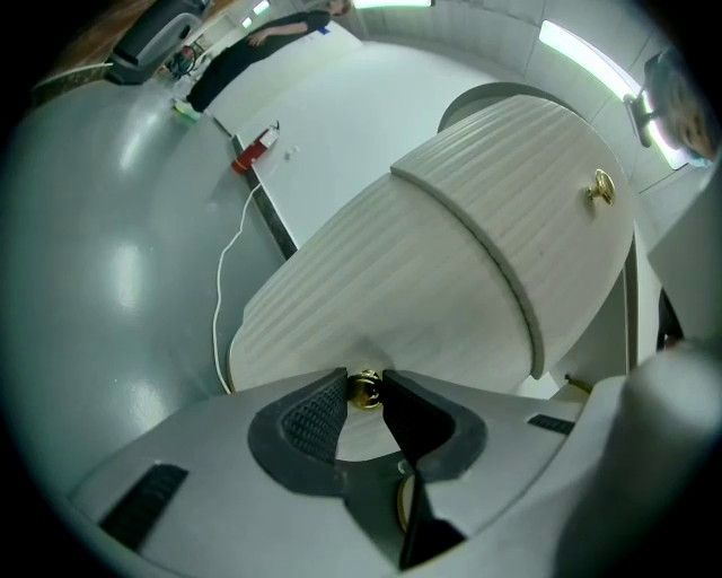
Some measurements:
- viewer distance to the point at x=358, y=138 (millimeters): 839
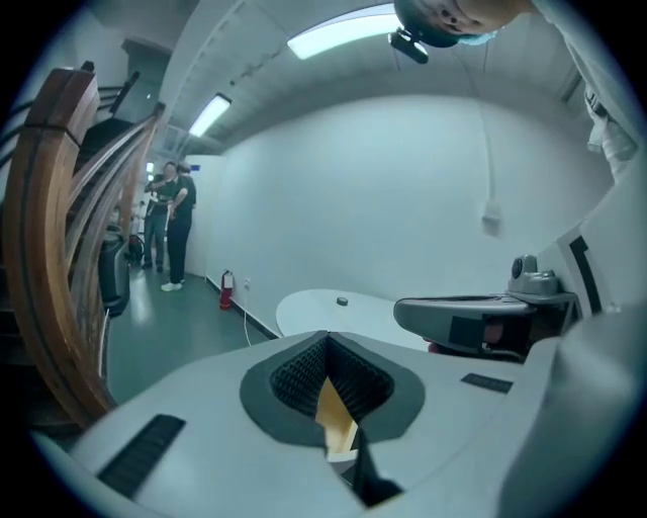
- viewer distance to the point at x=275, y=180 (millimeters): 1306
